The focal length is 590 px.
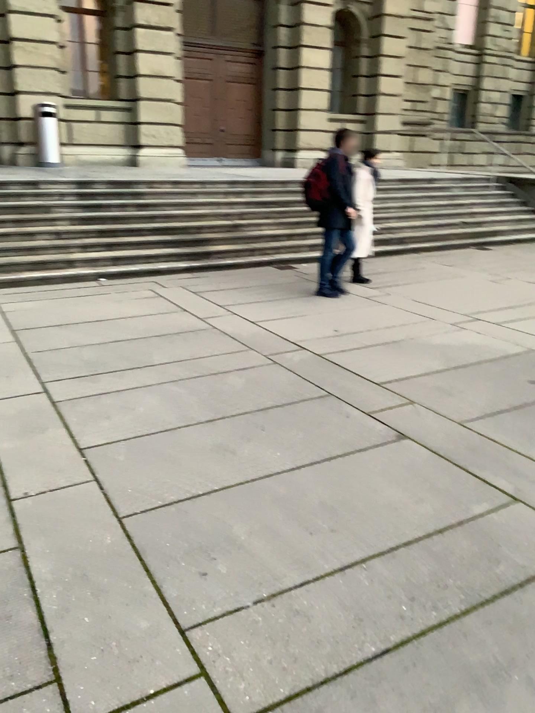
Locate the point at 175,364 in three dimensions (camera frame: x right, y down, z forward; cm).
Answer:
(-68, 12, 445)

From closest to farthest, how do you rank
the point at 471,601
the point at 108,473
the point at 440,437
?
1. the point at 471,601
2. the point at 108,473
3. the point at 440,437

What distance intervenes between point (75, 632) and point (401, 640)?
1069mm

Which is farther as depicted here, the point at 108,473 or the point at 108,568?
the point at 108,473

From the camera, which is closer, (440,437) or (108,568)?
(108,568)

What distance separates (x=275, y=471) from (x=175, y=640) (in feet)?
3.86

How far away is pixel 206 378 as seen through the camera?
13.7 ft

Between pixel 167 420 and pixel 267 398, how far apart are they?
2.31ft

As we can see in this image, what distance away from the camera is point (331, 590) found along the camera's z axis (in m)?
2.16

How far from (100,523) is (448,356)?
3170mm

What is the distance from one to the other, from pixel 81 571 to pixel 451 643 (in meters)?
1.34

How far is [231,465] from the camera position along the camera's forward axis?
3031 millimetres

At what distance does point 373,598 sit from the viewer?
2117 mm

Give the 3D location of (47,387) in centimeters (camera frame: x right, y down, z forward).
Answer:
(-149, 26, 402)

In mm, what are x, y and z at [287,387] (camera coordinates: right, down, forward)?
(142, 265, 4066)

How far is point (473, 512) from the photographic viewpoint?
2.64m

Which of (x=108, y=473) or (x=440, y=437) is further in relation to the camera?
(x=440, y=437)

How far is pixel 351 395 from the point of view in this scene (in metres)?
3.95

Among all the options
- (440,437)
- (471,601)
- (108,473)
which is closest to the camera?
(471,601)

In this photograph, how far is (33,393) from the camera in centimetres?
392

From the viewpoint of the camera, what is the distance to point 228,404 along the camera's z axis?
3.77m

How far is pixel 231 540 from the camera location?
2.43 metres

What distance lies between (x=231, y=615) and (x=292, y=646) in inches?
9.5
